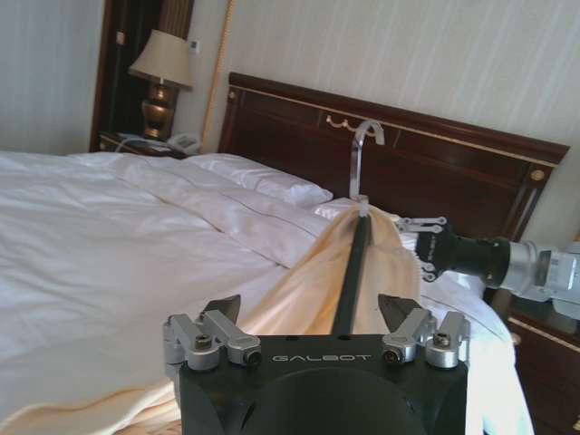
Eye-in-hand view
| distance between the surface at (200, 291) and the surface at (518, 159) | 152 centimetres |
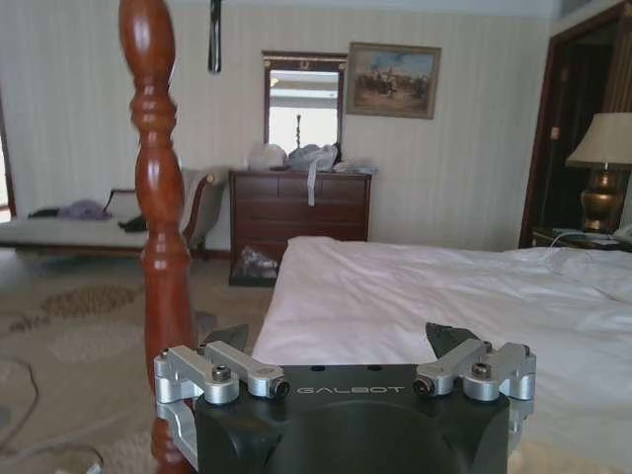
| distance between the surface at (87, 135) and the surface at (24, 26) | 102 centimetres |
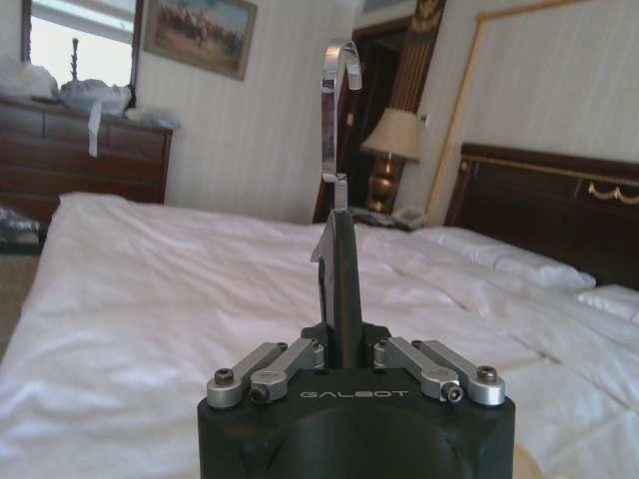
| distance between the surface at (624, 372) and the surface at (229, 338) | 83 centimetres |
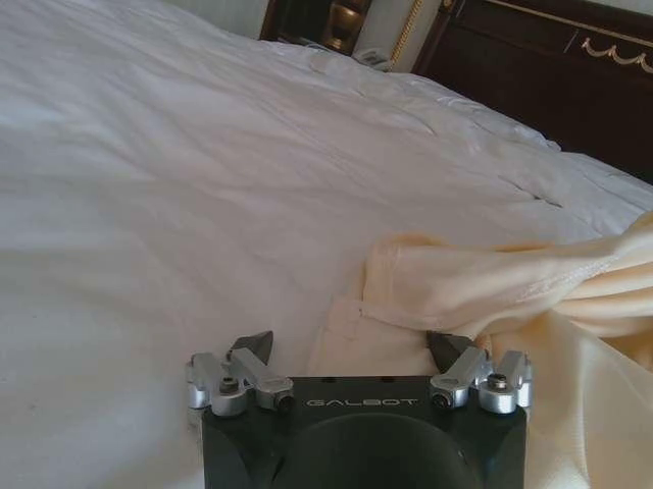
| distance between the surface at (588, 143) and the surface at (509, 95) | 43 centimetres |
